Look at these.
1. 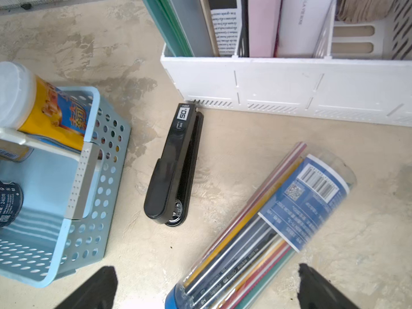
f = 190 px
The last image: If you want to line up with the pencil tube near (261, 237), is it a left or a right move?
Right
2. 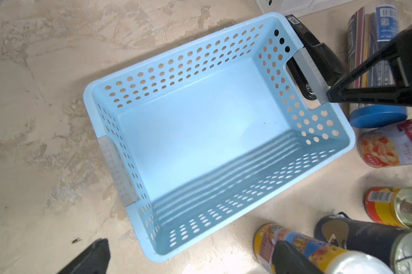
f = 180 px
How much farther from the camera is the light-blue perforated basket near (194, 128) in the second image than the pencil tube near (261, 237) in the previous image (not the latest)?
11.4 cm
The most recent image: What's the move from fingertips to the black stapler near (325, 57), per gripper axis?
Right: 21.3 cm, up: 8.7 cm and forward: 25.5 cm
